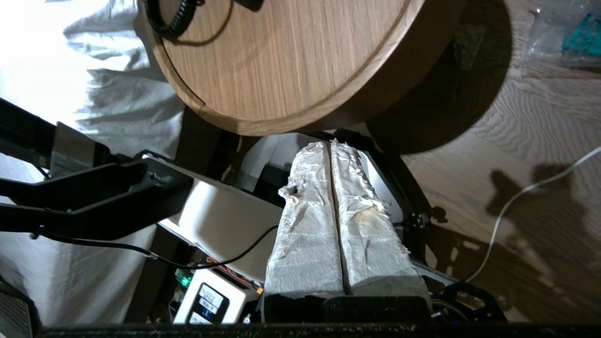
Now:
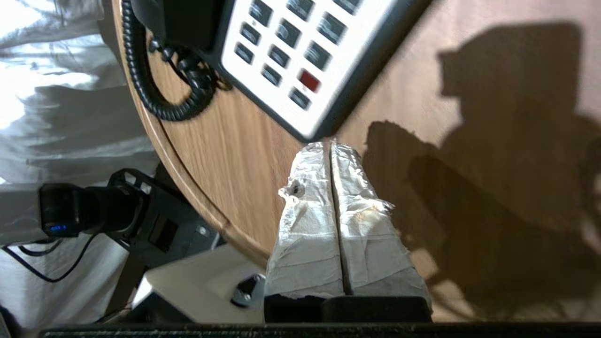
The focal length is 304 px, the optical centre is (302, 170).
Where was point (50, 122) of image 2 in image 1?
[93, 100]
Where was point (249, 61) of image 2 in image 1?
out of view
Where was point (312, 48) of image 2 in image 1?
out of view
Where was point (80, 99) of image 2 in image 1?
[116, 85]
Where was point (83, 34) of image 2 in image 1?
[123, 29]
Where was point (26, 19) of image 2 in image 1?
[88, 12]
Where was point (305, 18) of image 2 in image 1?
out of view
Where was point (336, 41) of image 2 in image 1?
out of view
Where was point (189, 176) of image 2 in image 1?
[180, 78]
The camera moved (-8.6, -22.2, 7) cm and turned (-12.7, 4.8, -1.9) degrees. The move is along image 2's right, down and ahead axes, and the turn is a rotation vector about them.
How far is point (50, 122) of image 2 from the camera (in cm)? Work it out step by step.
In image 1: (93, 100)
Lens distortion: small
Corrected for the turn = (93, 100) rotated by (12.7, -4.8, 1.9) degrees = (36, 7)
Disparity in y = 7 − 122 = -115 px
Pixels from centre = 7 − 170 = -163 px
Depth = (focal length × move down − pixels from centre × move ahead) / disparity = (304 × (-22.2) − (-163) × 7) / (-115) = (-6748.8 − (-1141)) / (-115) = -5607.8 / (-115) = 48.8 cm
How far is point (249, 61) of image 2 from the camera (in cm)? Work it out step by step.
In image 1: out of view, so can't triangulate
Depth ≈ 17.5 cm
